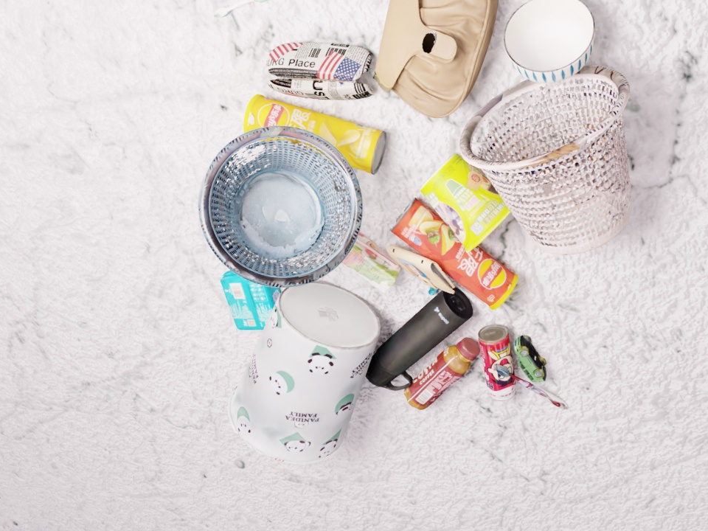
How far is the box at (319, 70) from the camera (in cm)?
100.6
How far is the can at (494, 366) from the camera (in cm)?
119.3
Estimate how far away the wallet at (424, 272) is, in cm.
111.1
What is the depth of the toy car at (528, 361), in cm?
117.9
